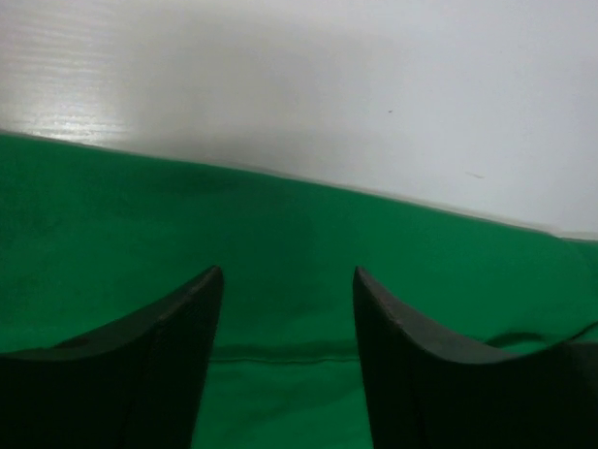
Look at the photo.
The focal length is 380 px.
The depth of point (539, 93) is 24 cm.
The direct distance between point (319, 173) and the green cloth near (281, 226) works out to 3 cm.
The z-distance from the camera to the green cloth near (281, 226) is 20 cm.
